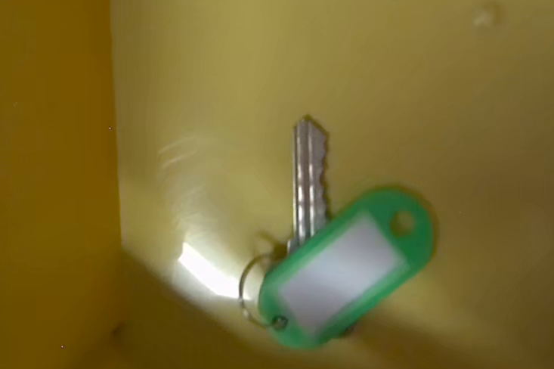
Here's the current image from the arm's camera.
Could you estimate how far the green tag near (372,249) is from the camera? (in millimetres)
I'd say 125 mm.
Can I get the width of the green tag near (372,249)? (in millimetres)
It's about 22 mm across.
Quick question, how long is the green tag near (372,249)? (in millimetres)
Roughly 50 mm.
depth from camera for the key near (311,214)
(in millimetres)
131 mm.
